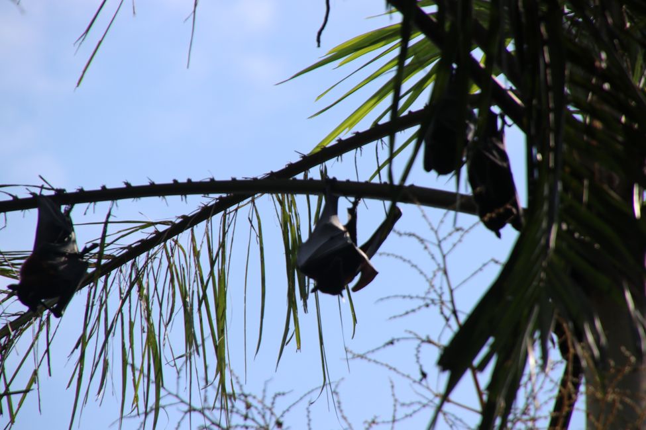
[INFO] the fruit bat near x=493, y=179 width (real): 0.09m
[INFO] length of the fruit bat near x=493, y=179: 0.26m
